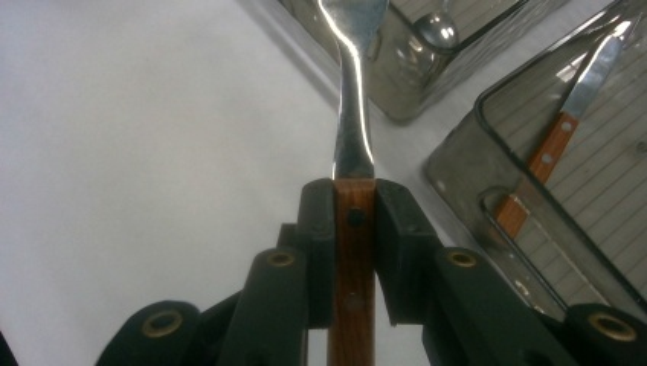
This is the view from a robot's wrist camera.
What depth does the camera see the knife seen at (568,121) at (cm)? about 20.4 centimetres
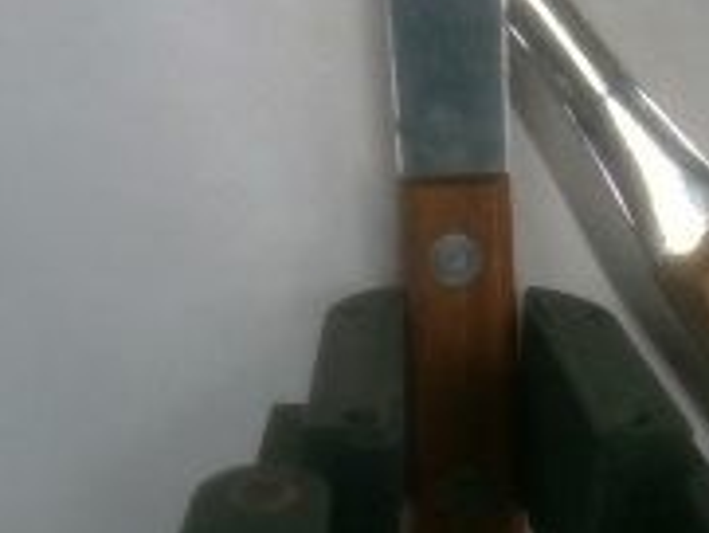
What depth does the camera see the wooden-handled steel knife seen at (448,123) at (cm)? about 8.6 centimetres
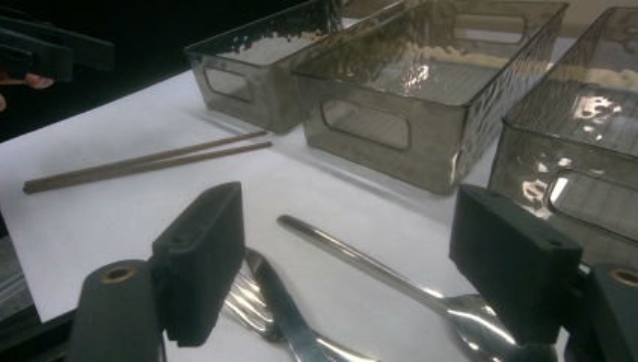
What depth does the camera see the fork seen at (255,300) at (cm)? about 20.2 centimetres
